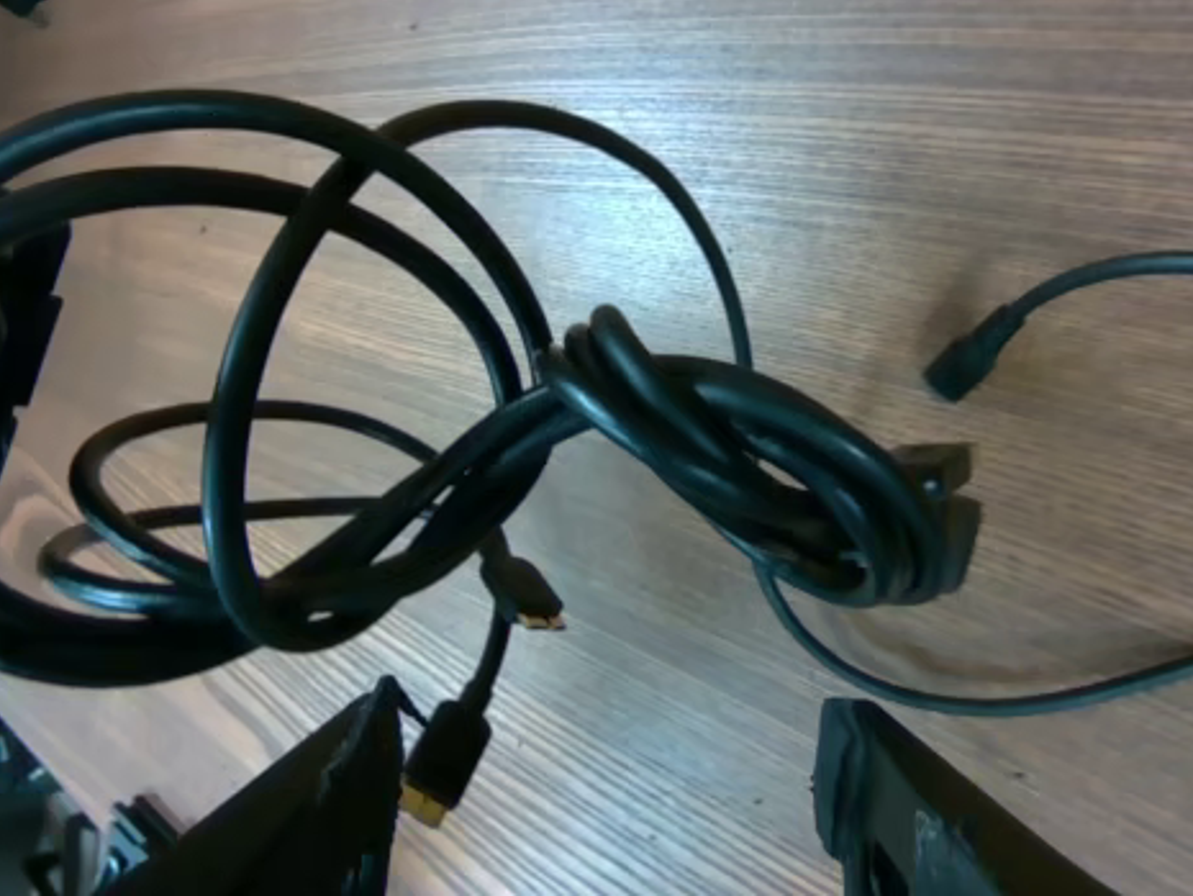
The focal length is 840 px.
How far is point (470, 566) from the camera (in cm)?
40.2
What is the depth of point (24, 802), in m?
2.136
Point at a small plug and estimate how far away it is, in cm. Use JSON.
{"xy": [968, 358], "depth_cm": 27.3}
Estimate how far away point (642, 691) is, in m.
0.348
